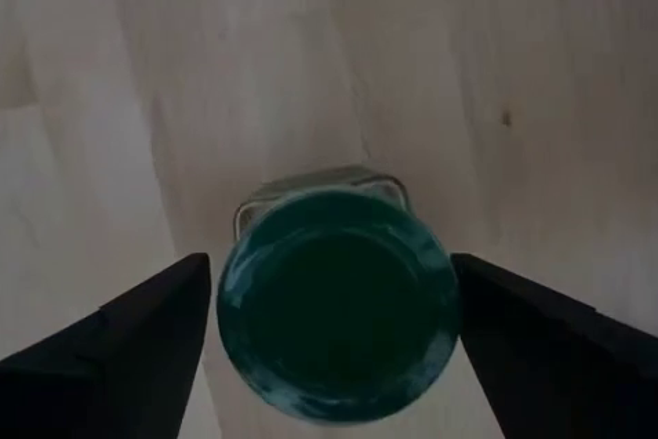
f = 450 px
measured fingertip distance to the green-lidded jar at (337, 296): 1 in
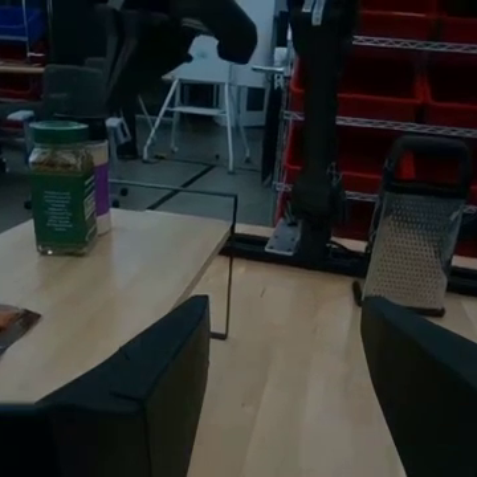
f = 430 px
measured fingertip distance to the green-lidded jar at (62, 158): 12 in
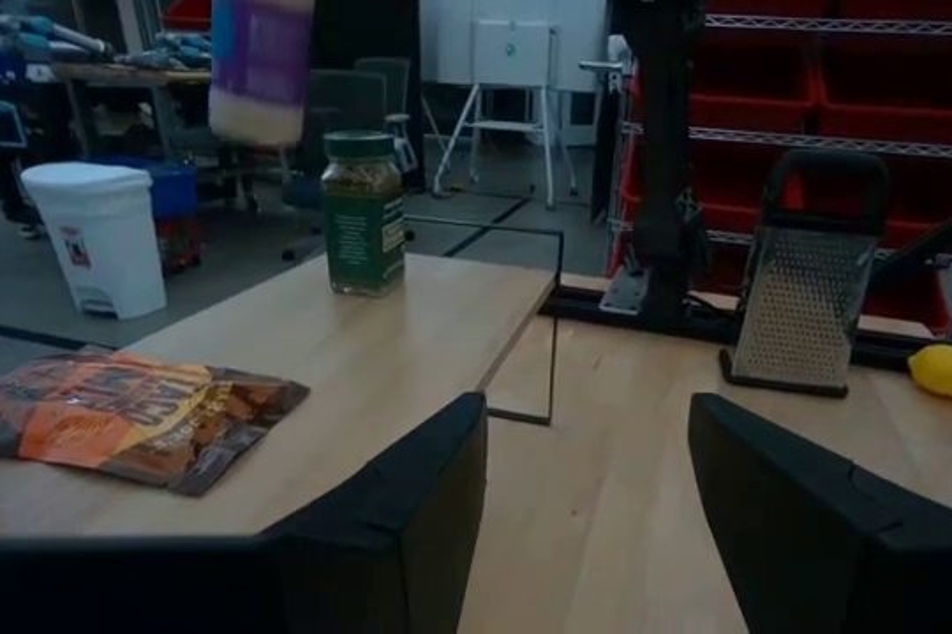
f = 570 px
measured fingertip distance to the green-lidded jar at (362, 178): 12 in
